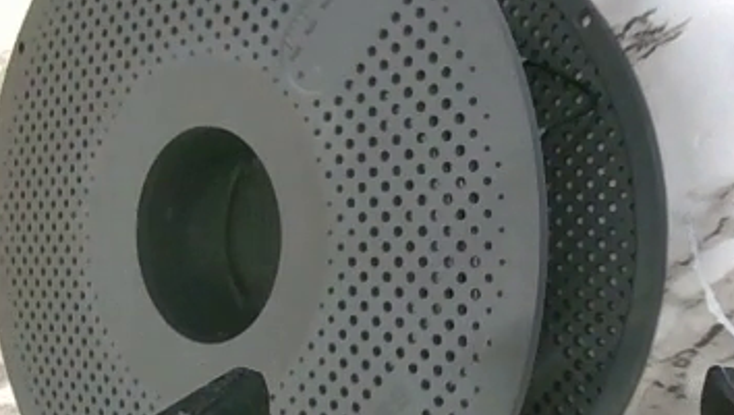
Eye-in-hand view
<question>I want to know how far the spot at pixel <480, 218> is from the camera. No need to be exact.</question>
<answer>It's about 18 cm away.</answer>
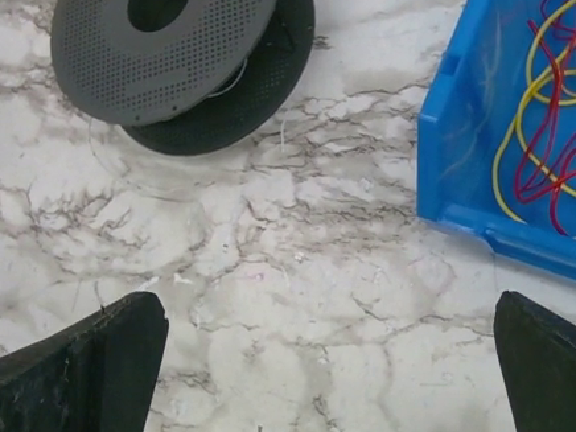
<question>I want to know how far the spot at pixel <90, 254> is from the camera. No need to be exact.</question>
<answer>It's about 49 cm away.</answer>
